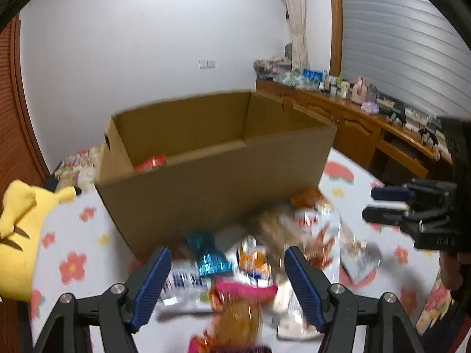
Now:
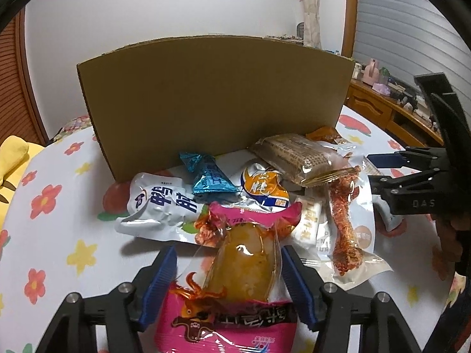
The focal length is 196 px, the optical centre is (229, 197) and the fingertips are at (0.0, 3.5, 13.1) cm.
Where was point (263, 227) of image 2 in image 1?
[251, 300]
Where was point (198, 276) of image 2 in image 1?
[210, 330]
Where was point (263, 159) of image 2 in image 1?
[254, 234]
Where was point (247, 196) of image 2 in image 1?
[241, 272]
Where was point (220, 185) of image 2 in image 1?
[219, 266]
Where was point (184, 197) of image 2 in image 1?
[196, 279]
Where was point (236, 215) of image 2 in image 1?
[233, 289]
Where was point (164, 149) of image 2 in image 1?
[172, 230]
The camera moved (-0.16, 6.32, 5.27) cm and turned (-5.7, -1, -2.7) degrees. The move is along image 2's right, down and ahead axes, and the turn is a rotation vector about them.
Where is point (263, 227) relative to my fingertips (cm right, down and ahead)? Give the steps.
Match in image 1: (251, 300)
Lens distortion: too large to triangulate
Estimated depth ≈ 11.7 cm
Right of the camera = (x - centre x) × depth / focal length = (263 - 229) × 11.7 / 196 = 2.0 cm
Down from the camera = (y - centre y) × depth / focal length = (227 - 197) × 11.7 / 196 = 1.8 cm
Offset = (right, down, depth) - fingertips = (2.0, 1.8, 11.7) - (0.0, 3.5, 13.1) = (2.0, -1.7, -1.4) cm
Between the fingers? no
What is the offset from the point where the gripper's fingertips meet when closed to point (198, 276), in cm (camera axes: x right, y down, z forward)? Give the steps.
Match in image 1: (210, 330)
Lens distortion: too large to triangulate
Estimated depth ≈ 11.9 cm
Right of the camera ≈ -2.0 cm
Down from the camera ≈ 5.1 cm
Offset = (right, down, depth) - fingertips = (-2.0, 5.1, 11.9) - (0.0, 3.5, 13.1) = (-2.0, 1.6, -1.2) cm
Between the fingers? maybe
